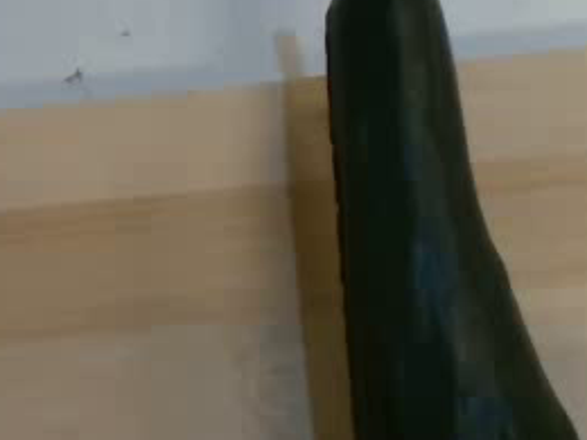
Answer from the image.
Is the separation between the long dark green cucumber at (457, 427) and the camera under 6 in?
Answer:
No.
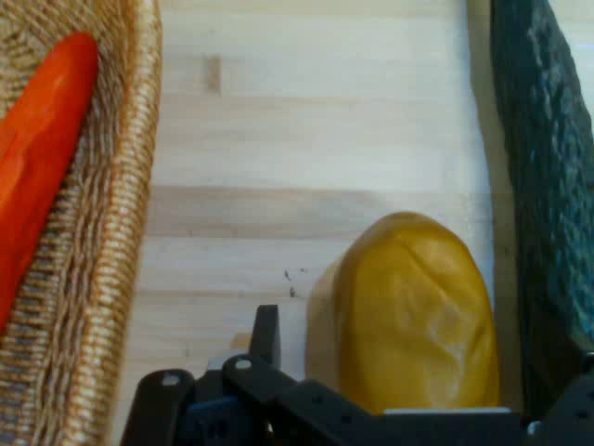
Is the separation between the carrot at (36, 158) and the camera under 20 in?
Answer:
Yes.
